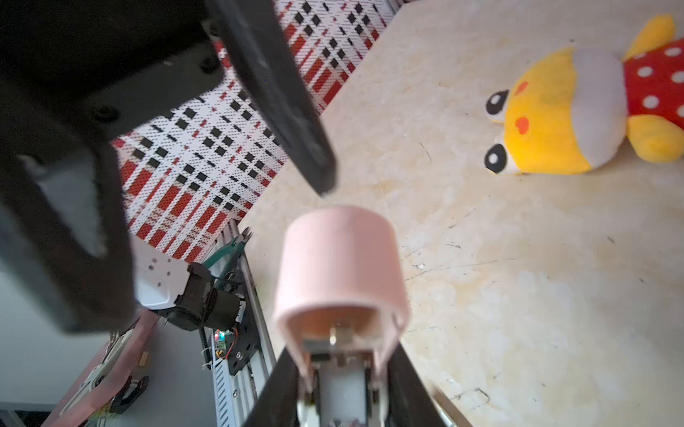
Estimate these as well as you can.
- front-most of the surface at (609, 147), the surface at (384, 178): The surface at (609, 147).
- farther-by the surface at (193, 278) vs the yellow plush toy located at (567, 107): 0.21 metres.
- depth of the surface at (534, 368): 0.23 metres.
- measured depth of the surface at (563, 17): 0.36 metres.
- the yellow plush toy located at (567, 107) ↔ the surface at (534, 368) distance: 0.20 metres.
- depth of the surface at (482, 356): 0.26 metres.
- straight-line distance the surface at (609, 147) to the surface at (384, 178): 0.27 metres.
